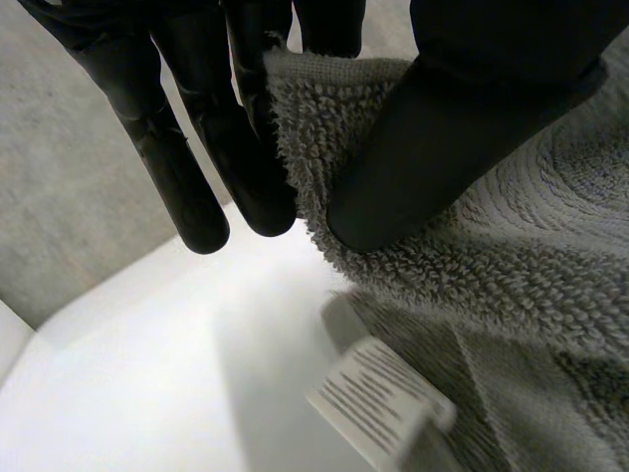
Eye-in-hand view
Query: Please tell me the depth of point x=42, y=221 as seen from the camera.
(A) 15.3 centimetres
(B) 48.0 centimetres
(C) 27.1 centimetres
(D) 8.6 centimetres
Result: (B) 48.0 centimetres
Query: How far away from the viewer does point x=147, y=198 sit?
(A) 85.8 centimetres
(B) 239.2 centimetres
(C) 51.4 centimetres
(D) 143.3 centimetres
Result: (C) 51.4 centimetres
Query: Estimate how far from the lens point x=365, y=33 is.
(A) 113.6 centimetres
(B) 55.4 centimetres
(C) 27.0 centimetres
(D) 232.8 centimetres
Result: (B) 55.4 centimetres
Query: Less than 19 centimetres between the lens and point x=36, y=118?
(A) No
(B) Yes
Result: (A) No
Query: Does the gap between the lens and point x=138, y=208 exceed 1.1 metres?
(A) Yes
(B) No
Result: (B) No
